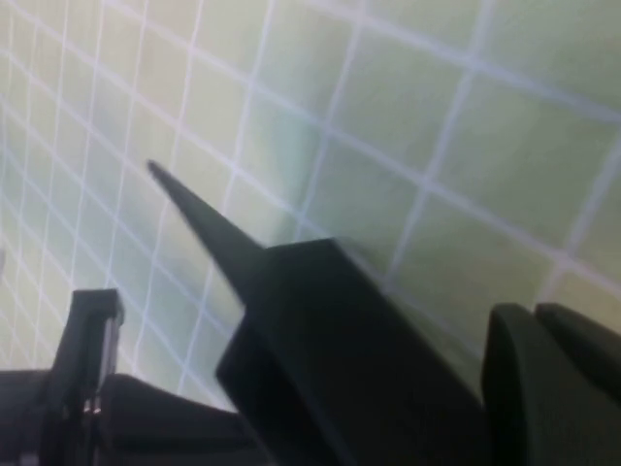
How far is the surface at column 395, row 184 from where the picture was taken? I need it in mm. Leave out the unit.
205
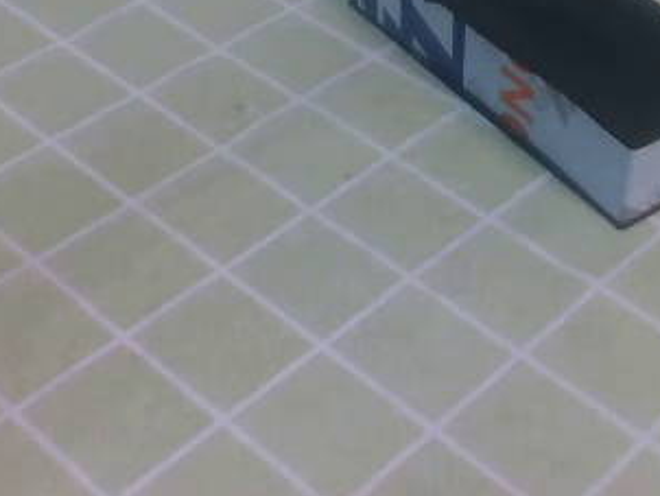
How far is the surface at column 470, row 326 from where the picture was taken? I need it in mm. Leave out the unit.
443
